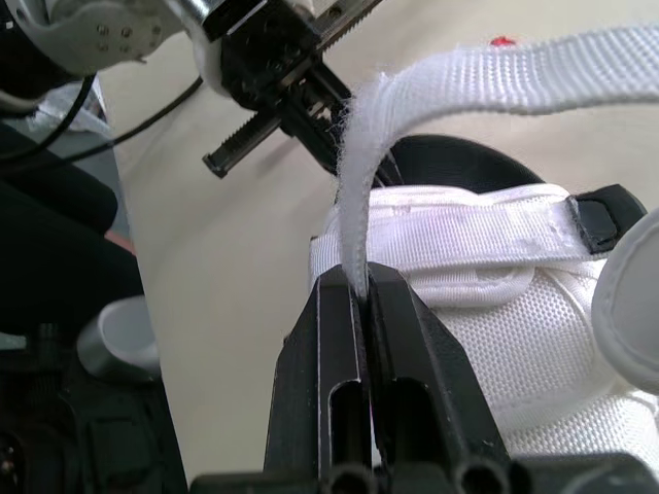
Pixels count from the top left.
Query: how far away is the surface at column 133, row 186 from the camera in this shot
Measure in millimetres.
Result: About 282 mm.
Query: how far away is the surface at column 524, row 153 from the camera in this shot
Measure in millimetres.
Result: About 167 mm.
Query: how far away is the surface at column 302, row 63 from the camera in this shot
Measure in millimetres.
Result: About 162 mm.
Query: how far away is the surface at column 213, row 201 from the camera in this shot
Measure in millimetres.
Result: About 245 mm.
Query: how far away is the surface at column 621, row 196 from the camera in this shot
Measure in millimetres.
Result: About 117 mm.
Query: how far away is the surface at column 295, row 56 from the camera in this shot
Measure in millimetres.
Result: About 161 mm.
